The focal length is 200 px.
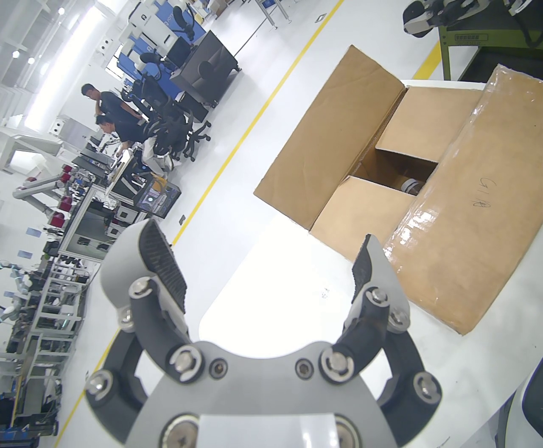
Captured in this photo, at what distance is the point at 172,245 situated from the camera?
238.5 centimetres

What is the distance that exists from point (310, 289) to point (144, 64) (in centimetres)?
393.7

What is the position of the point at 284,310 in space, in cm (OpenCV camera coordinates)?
(5.1, 21.3, 51.1)

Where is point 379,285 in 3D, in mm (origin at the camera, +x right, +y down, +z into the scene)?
(52, 26, 90)

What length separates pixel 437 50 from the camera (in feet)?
3.748

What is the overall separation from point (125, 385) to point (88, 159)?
369.9 centimetres

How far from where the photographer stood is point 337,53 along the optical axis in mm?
1765

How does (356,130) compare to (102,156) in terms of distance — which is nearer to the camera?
(356,130)

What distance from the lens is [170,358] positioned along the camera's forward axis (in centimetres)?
6.2

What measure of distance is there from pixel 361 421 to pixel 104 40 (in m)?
7.025

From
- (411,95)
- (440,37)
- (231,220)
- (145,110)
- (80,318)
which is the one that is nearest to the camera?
(411,95)

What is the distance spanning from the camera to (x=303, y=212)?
35.9cm

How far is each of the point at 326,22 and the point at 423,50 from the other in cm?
146.1

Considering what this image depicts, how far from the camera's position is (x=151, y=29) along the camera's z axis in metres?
2.638

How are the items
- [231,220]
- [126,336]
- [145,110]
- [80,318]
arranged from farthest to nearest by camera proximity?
[80,318] → [145,110] → [231,220] → [126,336]

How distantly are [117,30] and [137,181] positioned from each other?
431.0cm

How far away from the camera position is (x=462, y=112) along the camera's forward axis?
0.884 ft

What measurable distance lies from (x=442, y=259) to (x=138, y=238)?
0.978 feet

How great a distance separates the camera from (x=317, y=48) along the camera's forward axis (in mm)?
2016

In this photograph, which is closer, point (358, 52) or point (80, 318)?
point (358, 52)

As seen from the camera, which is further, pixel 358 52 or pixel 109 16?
pixel 109 16

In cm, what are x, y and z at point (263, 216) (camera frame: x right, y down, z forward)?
(-0.9, -8.0, 159.9)

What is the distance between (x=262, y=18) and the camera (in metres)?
3.451
